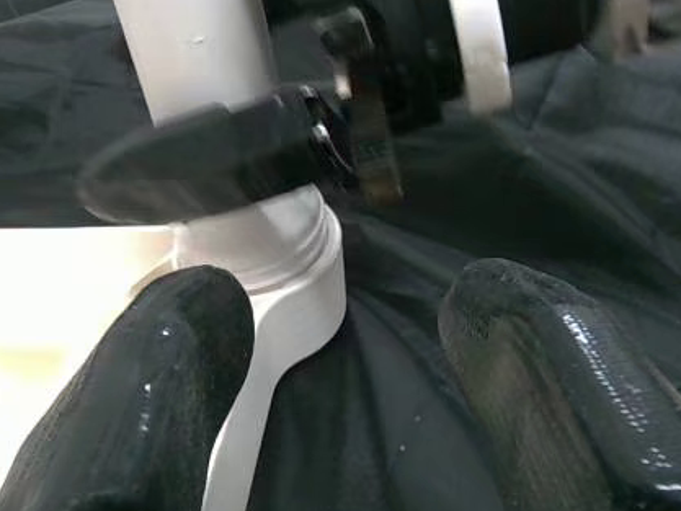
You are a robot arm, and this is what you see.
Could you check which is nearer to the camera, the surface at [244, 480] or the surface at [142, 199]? the surface at [142, 199]
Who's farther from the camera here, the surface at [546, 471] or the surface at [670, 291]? the surface at [670, 291]
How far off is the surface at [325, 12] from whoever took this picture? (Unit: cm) around 14.3 centimeters
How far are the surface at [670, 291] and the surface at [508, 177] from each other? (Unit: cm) around 6.8 centimeters
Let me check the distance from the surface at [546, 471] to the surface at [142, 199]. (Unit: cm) around 10.3 centimeters
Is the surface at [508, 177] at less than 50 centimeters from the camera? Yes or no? yes
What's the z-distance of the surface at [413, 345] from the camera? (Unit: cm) around 20.9 centimeters
